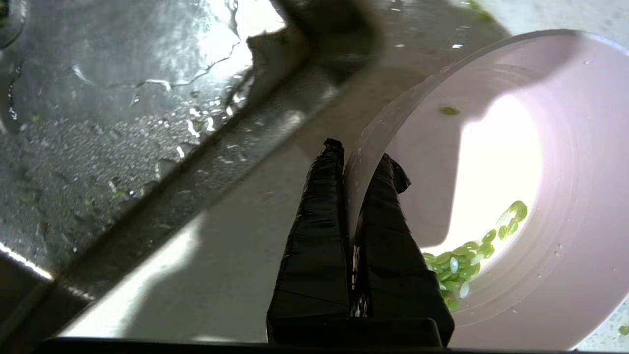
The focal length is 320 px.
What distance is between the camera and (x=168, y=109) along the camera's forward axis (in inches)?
11.53

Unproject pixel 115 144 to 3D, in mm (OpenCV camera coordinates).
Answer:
(-191, -34, 301)

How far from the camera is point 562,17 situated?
0.20 meters

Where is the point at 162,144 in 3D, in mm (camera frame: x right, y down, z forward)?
(-147, -34, 304)

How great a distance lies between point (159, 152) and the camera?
0.31m

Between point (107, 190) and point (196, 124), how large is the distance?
11.5 cm

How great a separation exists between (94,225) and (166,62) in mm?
187

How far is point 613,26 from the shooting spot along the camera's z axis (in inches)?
7.76

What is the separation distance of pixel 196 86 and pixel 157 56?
3.9 cm

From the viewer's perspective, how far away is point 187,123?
0.981 ft

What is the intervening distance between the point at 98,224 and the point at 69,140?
0.294 ft

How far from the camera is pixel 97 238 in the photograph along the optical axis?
0.33m

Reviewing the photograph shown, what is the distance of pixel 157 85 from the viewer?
28.4cm

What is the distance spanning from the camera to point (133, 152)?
1.001 ft

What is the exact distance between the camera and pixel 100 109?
28.7cm

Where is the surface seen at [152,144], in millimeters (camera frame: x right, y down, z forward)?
(-156, -34, 303)
